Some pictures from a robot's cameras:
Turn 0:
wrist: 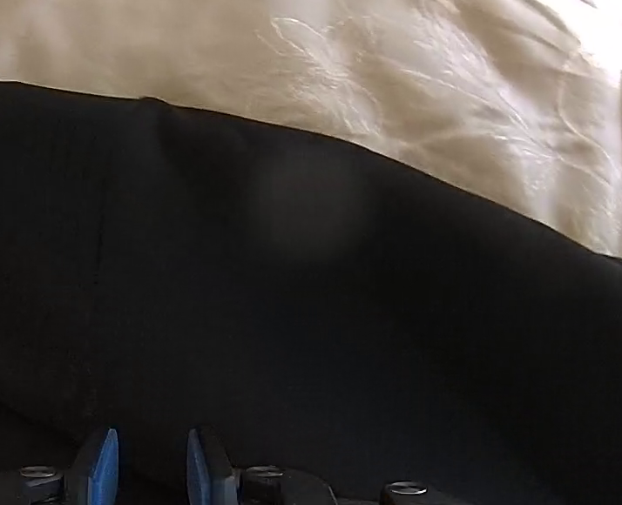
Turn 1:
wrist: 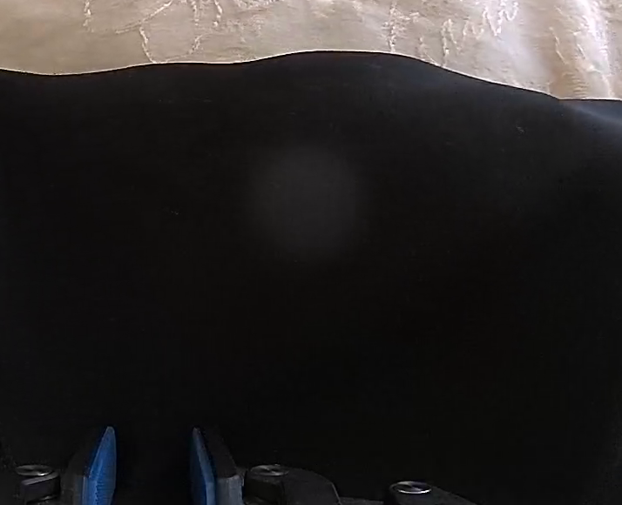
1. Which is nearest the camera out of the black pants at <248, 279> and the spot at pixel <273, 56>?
The closer one is the black pants at <248, 279>.
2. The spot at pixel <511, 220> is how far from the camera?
Close to 15.6 cm.
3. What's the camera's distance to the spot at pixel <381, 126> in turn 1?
It's about 15.3 cm away.
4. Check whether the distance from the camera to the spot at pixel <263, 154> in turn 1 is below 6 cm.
no
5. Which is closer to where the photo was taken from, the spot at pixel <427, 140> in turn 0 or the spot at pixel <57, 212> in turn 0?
I'd say the spot at pixel <57, 212> in turn 0.
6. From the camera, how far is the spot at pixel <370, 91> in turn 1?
Roughly 15.4 cm.
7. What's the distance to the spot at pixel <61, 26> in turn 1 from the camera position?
Around 15.7 cm.
